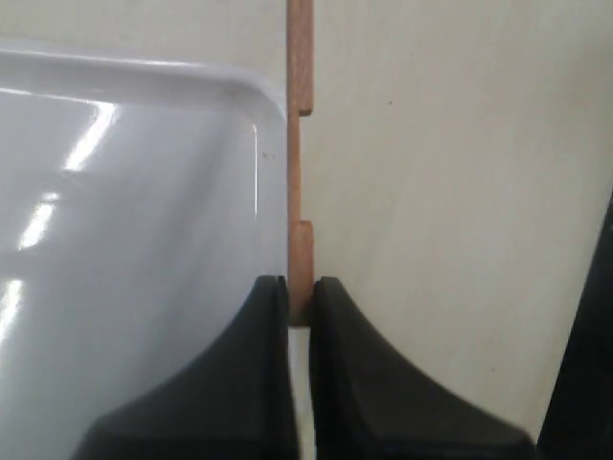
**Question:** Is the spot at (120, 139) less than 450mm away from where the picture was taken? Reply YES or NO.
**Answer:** YES.

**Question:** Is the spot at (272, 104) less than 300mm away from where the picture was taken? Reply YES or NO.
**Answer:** YES.

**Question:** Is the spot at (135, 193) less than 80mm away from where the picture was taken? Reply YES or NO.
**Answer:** NO.

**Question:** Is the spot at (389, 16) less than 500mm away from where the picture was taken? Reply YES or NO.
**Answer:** YES.

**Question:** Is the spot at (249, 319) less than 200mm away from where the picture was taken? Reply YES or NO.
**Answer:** YES.

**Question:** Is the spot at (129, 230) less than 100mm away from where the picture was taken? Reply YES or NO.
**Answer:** NO.

